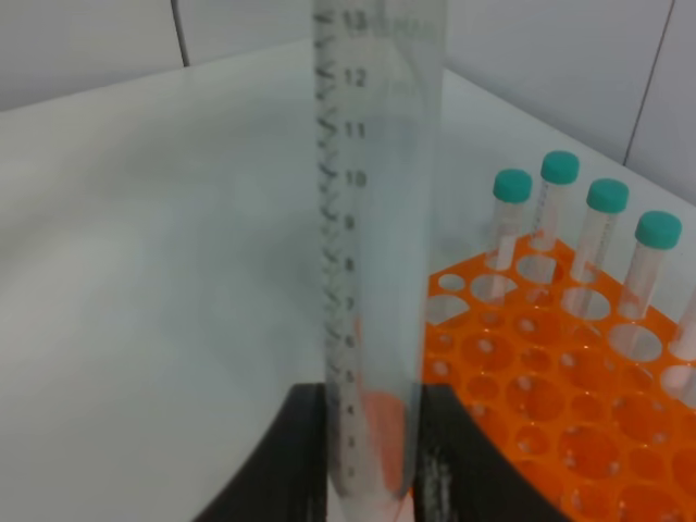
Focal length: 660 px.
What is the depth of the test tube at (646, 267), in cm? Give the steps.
Actual span ≈ 6.8 cm
Edge pixels: (629, 319), (664, 213)
Apparent span = √((664 − 629)² + (319 − 213)²) = 112 px
Distance from the camera = focal length × actual span / apparent span = 660 × 6.8 / 112 = 40.1 cm
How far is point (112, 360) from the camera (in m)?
0.43
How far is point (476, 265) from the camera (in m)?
0.45
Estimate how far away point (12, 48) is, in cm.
65.7
